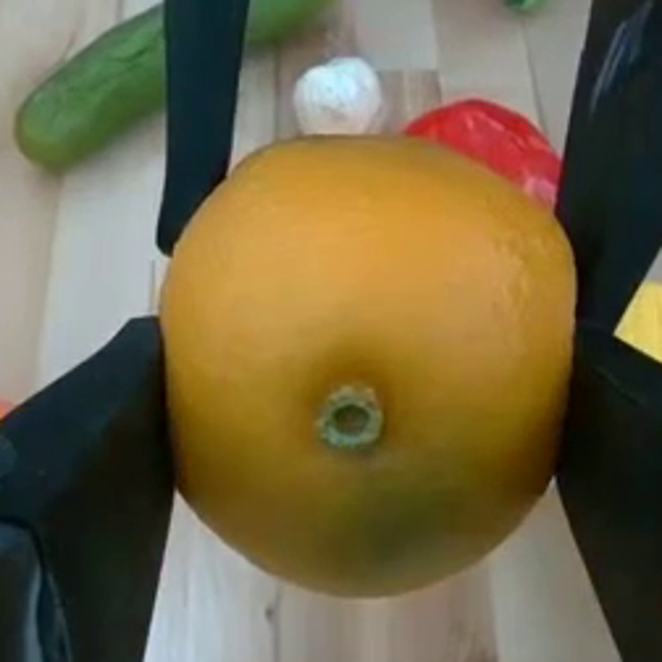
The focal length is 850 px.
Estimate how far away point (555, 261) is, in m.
0.092
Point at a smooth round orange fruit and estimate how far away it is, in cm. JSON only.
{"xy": [366, 298], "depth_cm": 8.4}
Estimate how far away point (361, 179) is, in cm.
9.1
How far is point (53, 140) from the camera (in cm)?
36.8
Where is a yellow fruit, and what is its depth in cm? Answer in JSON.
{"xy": [658, 327], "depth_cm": 30.8}
